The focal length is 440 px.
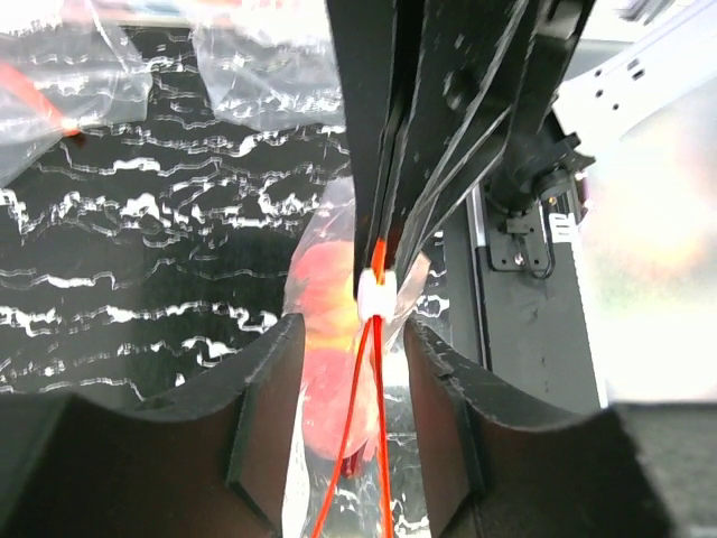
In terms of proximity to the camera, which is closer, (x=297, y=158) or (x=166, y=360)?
(x=166, y=360)

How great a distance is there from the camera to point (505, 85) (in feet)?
0.42

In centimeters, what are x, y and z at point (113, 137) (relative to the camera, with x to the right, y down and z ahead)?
(-29.3, -16.1, 51.4)

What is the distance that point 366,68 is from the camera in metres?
0.11

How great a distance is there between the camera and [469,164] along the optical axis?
157 millimetres

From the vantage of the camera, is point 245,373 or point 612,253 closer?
point 245,373

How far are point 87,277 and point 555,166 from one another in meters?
0.49

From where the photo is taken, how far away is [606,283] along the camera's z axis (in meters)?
0.52

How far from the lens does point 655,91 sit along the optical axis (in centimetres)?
34.8

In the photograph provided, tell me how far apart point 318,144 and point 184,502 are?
517mm

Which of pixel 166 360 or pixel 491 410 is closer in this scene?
pixel 491 410

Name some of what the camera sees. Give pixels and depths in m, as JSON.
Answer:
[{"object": "slider", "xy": [378, 294], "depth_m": 0.134}]

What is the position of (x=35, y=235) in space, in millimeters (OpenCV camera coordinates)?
(-354, -41, 471)

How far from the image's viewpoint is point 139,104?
525 millimetres

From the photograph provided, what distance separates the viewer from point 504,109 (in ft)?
0.45

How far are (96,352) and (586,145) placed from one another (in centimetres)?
51.5

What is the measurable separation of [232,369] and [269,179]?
1.470 feet

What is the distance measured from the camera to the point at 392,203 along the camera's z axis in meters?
0.13
